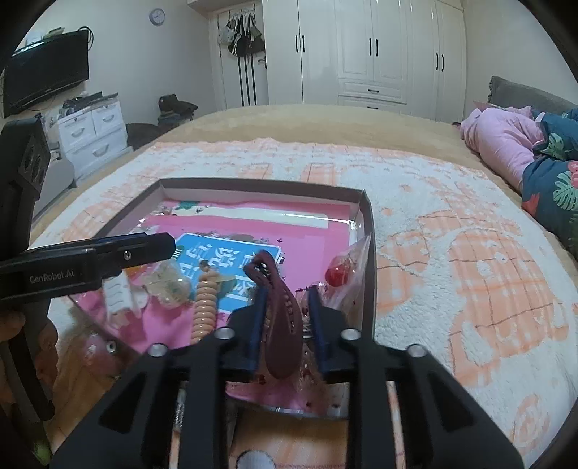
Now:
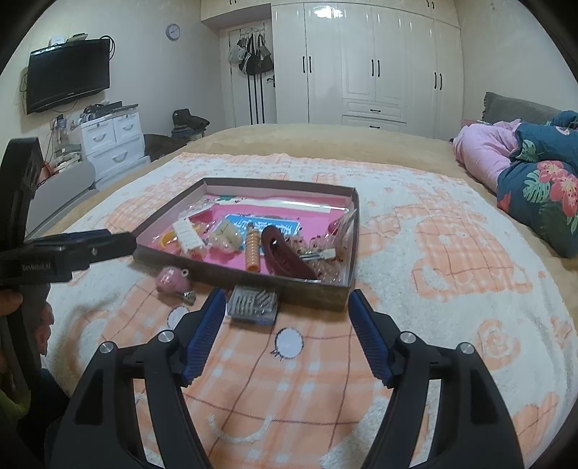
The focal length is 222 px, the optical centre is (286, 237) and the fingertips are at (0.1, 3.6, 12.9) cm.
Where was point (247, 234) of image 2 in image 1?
[199, 279]
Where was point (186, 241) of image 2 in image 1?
[110, 296]
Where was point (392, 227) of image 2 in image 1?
[419, 254]
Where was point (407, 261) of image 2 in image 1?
[443, 319]
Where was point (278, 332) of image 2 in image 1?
[239, 454]
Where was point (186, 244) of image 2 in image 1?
[110, 303]
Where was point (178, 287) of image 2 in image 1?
[105, 369]
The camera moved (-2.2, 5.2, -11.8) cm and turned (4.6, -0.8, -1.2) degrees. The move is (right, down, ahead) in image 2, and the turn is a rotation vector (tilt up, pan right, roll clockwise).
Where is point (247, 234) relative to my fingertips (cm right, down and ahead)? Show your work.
Same point in image 1: (199, 279)
Lens distortion: small
Without the rotation = (199, 279) rotated by (-4.6, 0.8, 1.2) degrees = (200, 296)
Shift in y = 296 − 234 = 62 px
Pixels from centre = 296 − 237 = 59 px
Depth = (focal length × move down − pixels from centre × move ahead) / shift = (222 × 5.2 − 59 × (-11.8)) / 62 = (1154.4 − (-696.2)) / 62 = 1850.6 / 62 = 29.8 cm
Right of the camera ≈ -5.4 cm
Down from the camera ≈ -0.4 cm
From the fingertips = (right, down, depth) − fingertips = (-5.4, -0.4, 29.8) − (0.1, 3.6, 12.9) = (-5.5, -4.0, 16.9) cm
Between the fingers? no
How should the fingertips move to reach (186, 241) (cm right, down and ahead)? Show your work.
Same point in image 1: (110, 296)
Lens distortion: too large to triangulate
Depth by eye ≈ 25.0 cm
Right of the camera ≈ -12.2 cm
Down from the camera ≈ 0.5 cm
From the fingertips = (right, down, depth) − fingertips = (-12.2, 0.5, 25.0) − (0.1, 3.6, 12.9) = (-12.3, -3.1, 12.1) cm
Between the fingers? no
